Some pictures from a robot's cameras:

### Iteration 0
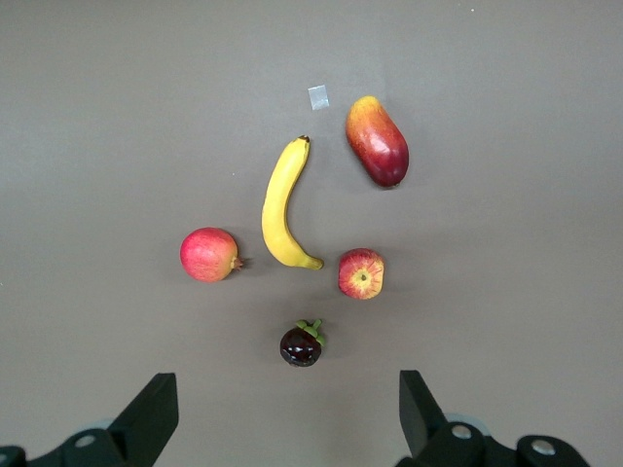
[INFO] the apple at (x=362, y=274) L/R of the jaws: right

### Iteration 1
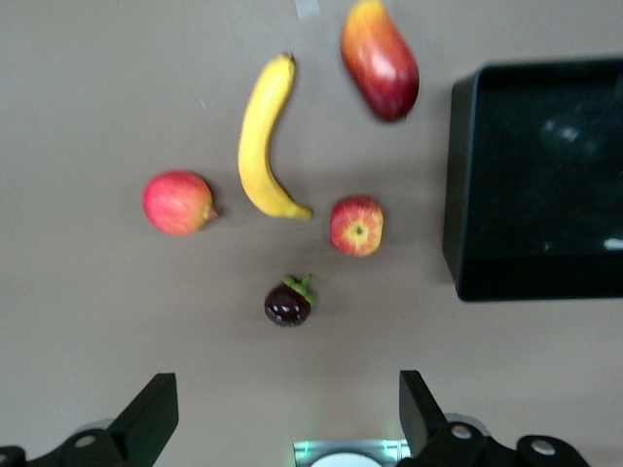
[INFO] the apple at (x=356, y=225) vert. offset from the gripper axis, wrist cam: 5.3 cm up
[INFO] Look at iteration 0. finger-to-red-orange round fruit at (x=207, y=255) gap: 36.8 cm
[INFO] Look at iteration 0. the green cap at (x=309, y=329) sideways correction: 0.3 cm to the right
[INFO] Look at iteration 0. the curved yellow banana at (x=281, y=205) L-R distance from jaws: 3.5 cm to the left
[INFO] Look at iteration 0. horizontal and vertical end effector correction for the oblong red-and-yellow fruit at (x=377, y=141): 8.9 cm to the right and 15.5 cm up
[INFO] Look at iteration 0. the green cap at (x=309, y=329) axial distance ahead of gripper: 38.3 cm
